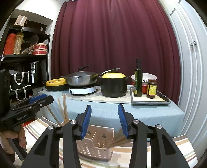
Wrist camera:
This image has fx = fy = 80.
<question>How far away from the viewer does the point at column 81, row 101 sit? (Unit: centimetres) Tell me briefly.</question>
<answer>The point at column 81, row 101 is at a depth of 55.0 cm.</answer>
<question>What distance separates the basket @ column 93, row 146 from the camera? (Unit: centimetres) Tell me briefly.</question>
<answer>The estimated depth of the basket @ column 93, row 146 from the camera is 18.8 cm.</answer>
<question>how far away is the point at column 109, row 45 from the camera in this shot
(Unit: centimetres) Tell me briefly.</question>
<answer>The depth of the point at column 109, row 45 is 87.1 cm.</answer>
